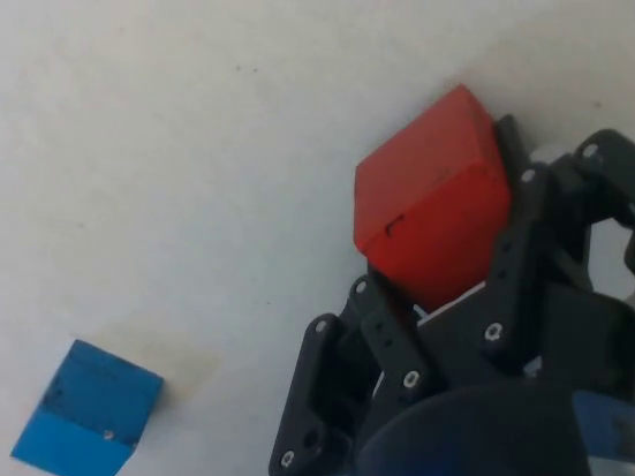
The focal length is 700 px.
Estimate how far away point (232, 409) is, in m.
0.401
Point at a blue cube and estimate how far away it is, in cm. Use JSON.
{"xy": [87, 414], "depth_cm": 34.7}
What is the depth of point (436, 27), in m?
0.256
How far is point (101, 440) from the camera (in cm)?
34.6
